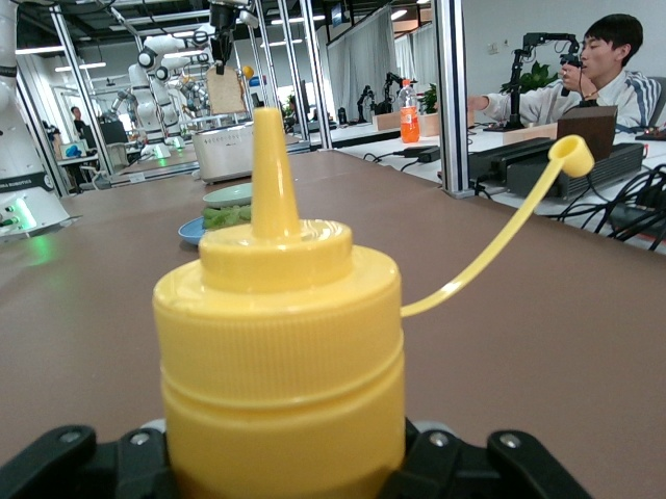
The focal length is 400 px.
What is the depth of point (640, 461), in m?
0.218
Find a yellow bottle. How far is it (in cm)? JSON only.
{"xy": [281, 333], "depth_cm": 8.2}
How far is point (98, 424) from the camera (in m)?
0.312
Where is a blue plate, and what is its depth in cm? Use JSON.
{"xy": [193, 231], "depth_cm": 76.9}
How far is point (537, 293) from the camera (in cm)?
39.8
